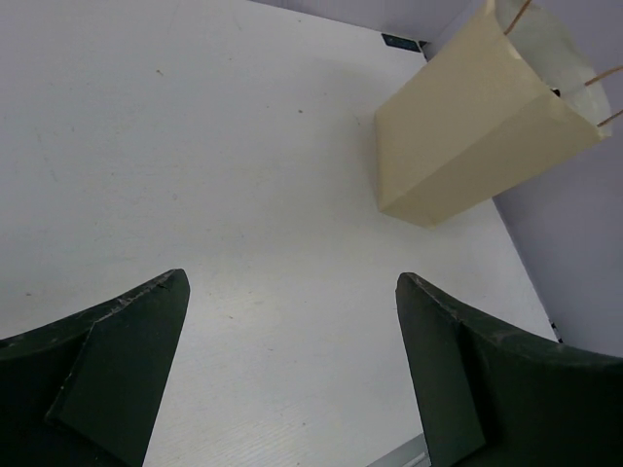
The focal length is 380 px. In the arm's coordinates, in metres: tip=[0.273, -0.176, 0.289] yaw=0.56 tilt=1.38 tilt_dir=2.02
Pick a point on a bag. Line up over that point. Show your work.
Bag: pixel (481, 122)
Spot straight below the gripper: (160, 367)
Gap right in the picture ≈ 0.276 m
Gap up in the picture ≈ 0.266 m
Picture right, in the arm's axes = (cos(yaw), sin(yaw)) = (cos(0.56), sin(0.56)) = (0.847, 0.531)
Picture up, in the arm's axes = (-sin(yaw), cos(yaw)) = (-0.531, 0.847)
Move = gap right · picture right + gap up · picture up = 0.276 · (0.847, 0.531) + 0.266 · (-0.531, 0.847) = (0.093, 0.372) m
Goal = tip + move = (0.273, -0.176) + (0.093, 0.372) = (0.366, 0.196) m
Length of the move = √(0.093² + 0.372²) = 0.383 m
Already lined up (within 0.02 m)? 0.383 ≥ 0.02, so no
